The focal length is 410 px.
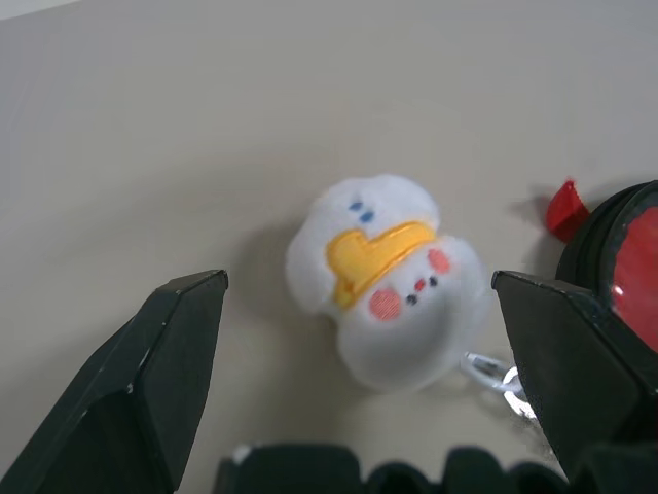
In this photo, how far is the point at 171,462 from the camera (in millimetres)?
67

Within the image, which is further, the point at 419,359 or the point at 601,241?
the point at 601,241

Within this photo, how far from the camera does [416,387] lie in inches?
5.01

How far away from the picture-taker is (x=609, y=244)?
0.533ft

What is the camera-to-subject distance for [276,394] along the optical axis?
124 millimetres

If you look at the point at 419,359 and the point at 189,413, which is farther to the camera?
the point at 419,359

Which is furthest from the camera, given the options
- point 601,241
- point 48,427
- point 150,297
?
point 601,241

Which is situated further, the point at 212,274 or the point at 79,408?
the point at 212,274

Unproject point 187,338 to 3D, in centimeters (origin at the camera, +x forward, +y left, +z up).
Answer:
(7.6, 2.6, -1.7)

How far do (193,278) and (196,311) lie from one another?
0.012m

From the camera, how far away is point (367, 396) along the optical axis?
0.131 metres

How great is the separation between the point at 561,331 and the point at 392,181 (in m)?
0.082

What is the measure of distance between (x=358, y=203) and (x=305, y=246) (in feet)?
0.073

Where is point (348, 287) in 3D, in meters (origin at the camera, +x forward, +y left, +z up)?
(0.124, -0.006, -0.012)

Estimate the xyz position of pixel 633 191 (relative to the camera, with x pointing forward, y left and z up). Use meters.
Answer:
(0.181, -0.137, 0.026)

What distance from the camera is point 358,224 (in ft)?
0.424

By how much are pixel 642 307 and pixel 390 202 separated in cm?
10.8

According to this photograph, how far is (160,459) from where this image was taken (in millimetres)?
65

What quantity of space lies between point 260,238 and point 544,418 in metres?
0.110

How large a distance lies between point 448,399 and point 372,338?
0.039m

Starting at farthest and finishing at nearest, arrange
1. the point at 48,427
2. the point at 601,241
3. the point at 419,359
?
the point at 601,241 → the point at 419,359 → the point at 48,427

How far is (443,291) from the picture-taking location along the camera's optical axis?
0.119 m

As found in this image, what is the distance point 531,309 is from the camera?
8.8 centimetres
